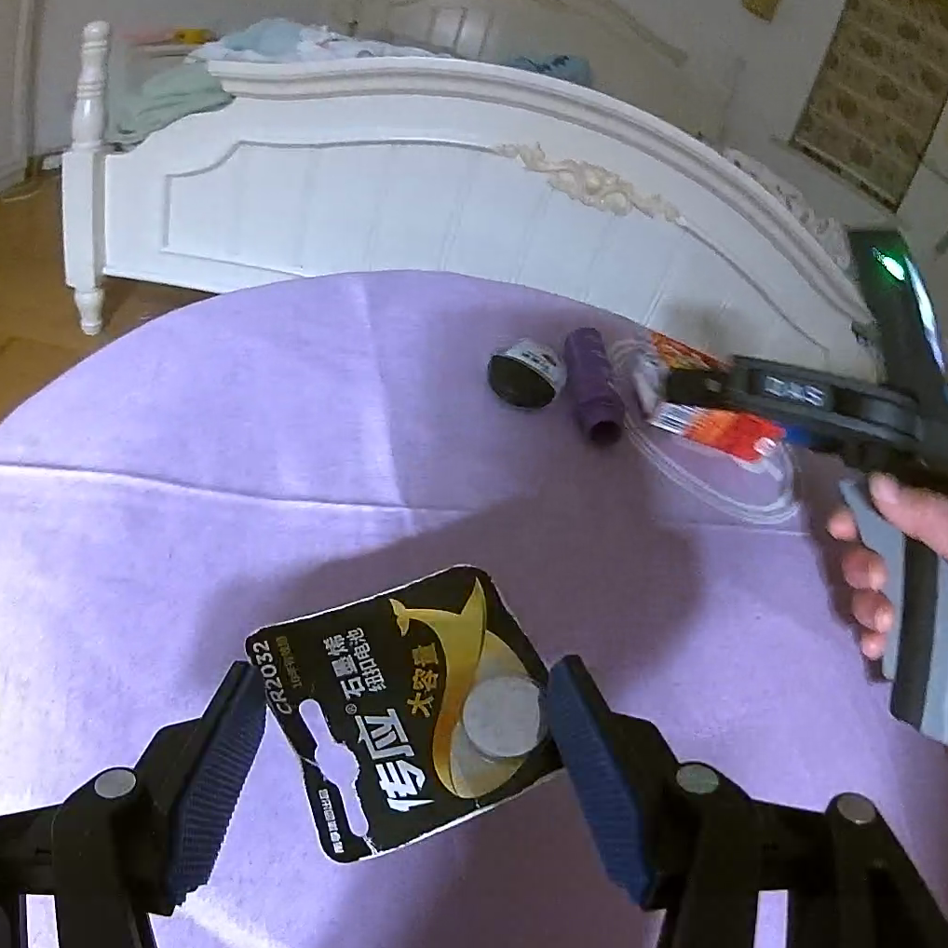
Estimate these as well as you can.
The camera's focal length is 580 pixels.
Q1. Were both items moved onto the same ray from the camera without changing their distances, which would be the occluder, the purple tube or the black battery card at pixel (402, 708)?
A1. the black battery card

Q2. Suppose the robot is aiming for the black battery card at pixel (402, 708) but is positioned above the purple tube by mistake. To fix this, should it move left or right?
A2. left

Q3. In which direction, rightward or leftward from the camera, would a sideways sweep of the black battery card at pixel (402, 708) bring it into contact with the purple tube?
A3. rightward

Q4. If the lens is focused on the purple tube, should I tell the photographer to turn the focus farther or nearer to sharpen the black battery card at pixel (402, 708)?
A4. nearer

